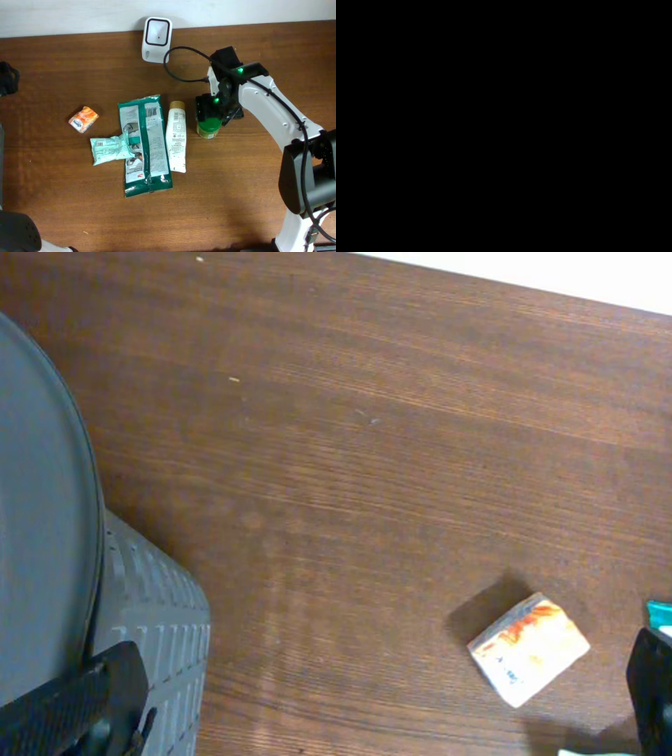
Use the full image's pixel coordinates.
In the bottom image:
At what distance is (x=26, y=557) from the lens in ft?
0.292

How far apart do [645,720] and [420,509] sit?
303 millimetres

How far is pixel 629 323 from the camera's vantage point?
41.8cm

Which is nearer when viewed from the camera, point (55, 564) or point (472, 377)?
point (55, 564)

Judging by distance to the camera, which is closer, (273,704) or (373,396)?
(273,704)

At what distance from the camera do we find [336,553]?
37.0cm

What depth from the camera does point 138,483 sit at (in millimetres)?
386

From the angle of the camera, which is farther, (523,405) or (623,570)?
(523,405)

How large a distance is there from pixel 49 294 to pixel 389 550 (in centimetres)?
38.0

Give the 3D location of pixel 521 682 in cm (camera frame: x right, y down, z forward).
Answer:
(13.6, 13.1, 32.1)

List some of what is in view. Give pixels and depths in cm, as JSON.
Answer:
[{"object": "grey basket", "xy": [12, 534], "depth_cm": 9.1}]

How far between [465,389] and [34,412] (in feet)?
1.199

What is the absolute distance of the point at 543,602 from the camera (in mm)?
333

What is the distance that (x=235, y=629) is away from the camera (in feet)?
1.174

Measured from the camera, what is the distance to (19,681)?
0.274ft

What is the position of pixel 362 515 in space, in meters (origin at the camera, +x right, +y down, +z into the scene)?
(0.022, 0.010, 0.378)

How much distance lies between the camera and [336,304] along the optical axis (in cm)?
42.5

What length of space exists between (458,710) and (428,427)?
0.233 meters
